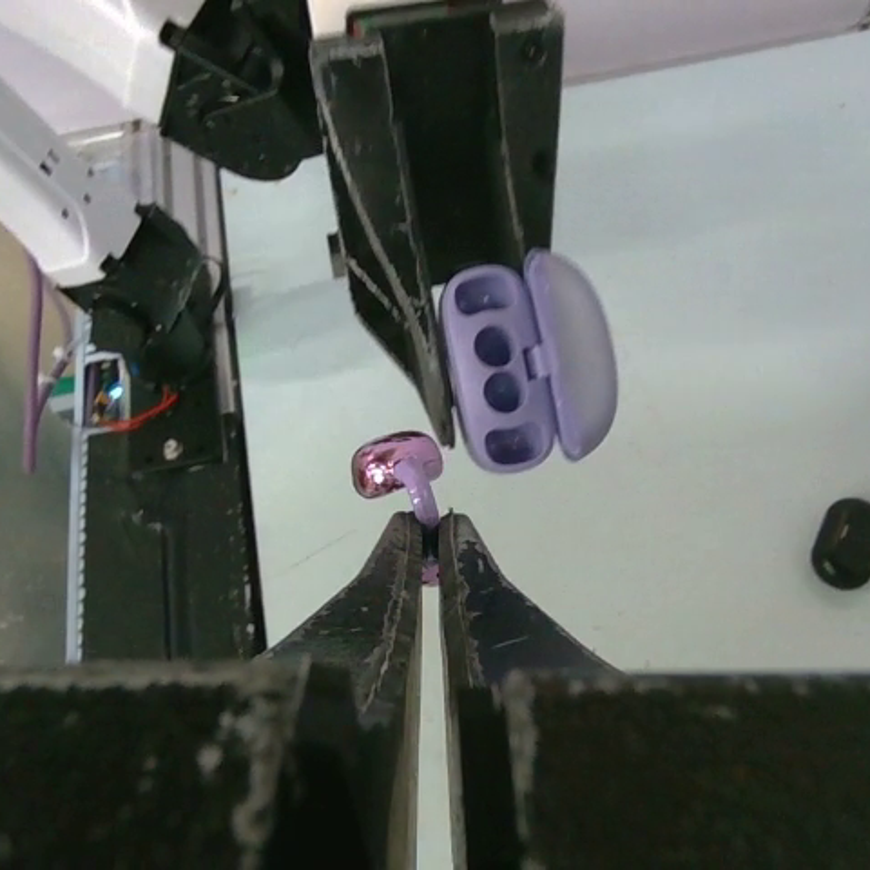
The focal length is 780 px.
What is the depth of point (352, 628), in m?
0.089
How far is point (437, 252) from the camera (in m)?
0.286
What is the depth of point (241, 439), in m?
0.607
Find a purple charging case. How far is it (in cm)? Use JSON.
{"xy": [522, 321], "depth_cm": 23.1}
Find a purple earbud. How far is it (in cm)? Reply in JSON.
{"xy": [399, 463], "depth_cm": 14.6}
